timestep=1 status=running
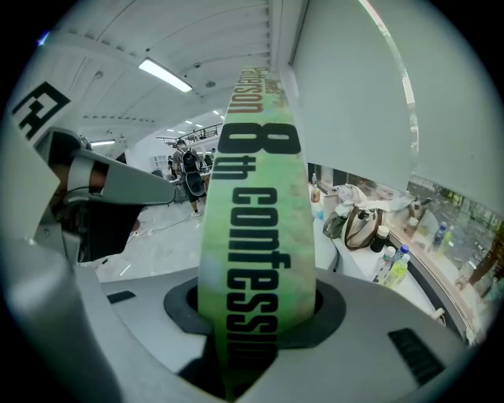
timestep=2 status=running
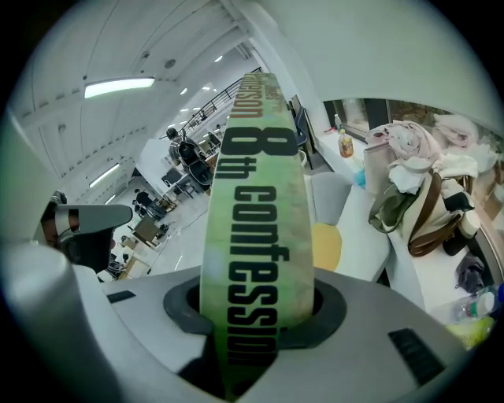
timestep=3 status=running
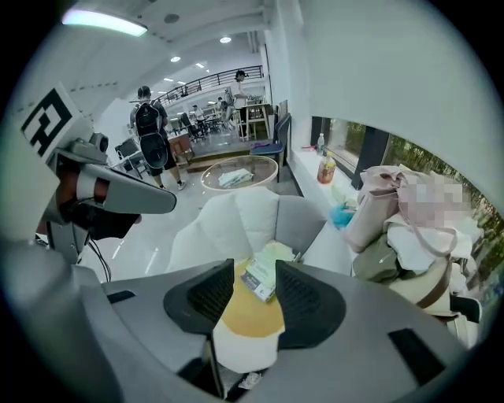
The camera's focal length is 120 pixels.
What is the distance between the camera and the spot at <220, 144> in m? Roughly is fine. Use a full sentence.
The spot at <220, 144> lies at roughly 2.8 m from the camera.
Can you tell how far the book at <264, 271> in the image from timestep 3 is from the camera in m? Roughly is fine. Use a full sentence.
Along the camera's viewing axis, the book at <264, 271> in the image from timestep 3 is 0.5 m out.
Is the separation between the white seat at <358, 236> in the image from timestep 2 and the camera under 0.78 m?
Yes.
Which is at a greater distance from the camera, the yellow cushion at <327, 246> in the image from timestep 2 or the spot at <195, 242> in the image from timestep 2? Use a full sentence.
Between the yellow cushion at <327, 246> in the image from timestep 2 and the spot at <195, 242> in the image from timestep 2, the greater distance from the camera belongs to the spot at <195, 242> in the image from timestep 2.
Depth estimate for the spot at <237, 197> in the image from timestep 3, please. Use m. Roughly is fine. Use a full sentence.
The image puts the spot at <237, 197> in the image from timestep 3 at a depth of 0.6 m.
